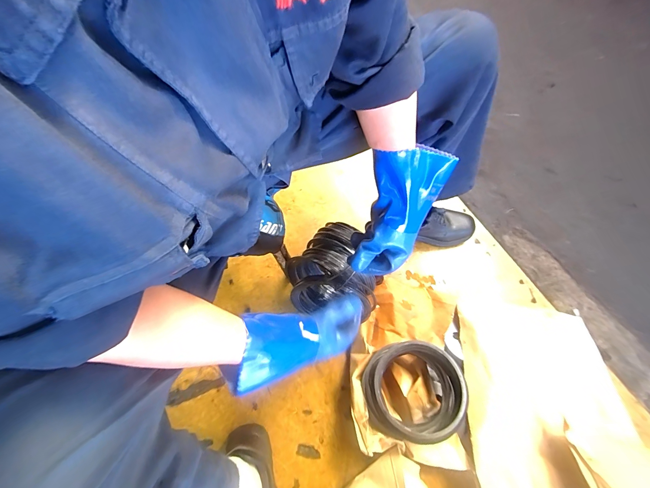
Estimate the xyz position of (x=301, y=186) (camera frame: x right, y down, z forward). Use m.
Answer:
(-0.068, -0.165, 0.846)

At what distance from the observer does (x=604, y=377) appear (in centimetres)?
65.3

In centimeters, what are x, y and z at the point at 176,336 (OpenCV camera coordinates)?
(-13.7, 8.6, 27.2)

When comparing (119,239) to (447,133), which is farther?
(447,133)

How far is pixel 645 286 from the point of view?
0.814 metres

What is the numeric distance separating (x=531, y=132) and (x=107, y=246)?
1.165 m

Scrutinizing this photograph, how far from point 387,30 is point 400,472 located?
66.9cm

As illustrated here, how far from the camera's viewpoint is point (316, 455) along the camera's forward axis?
0.613 meters

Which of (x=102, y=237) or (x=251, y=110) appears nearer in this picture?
(x=102, y=237)

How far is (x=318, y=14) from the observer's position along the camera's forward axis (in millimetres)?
208

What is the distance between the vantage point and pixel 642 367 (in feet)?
2.230

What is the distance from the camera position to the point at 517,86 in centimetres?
100.8

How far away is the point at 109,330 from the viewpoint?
0.221 metres

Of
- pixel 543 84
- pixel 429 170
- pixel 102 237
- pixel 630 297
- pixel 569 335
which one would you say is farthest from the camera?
pixel 543 84

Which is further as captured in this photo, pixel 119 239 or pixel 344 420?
pixel 344 420

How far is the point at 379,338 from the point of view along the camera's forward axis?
2.283 feet

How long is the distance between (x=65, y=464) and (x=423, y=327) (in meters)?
0.639

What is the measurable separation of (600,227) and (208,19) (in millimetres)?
1123

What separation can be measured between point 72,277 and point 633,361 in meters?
1.038

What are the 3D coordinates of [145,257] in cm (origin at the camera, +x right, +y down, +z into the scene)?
(-9.7, 0.7, 15.8)

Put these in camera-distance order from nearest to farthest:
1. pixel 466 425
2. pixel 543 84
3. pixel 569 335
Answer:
pixel 466 425
pixel 569 335
pixel 543 84

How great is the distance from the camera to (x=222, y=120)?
200mm

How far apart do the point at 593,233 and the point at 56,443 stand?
3.944 ft
